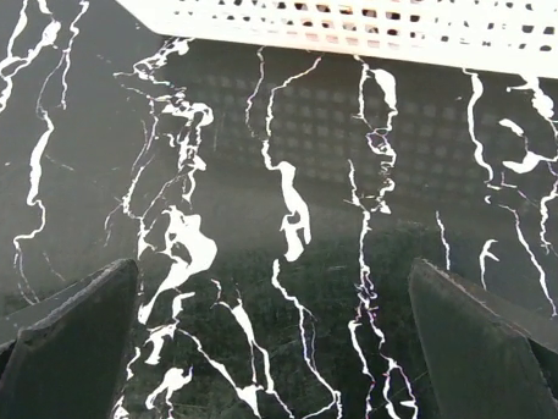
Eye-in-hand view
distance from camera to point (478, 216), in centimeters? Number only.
21.1
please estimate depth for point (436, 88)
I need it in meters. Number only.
0.244
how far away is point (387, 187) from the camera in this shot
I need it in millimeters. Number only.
225
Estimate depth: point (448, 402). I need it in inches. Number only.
4.6
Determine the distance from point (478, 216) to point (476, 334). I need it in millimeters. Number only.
123
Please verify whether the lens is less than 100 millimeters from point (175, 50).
No
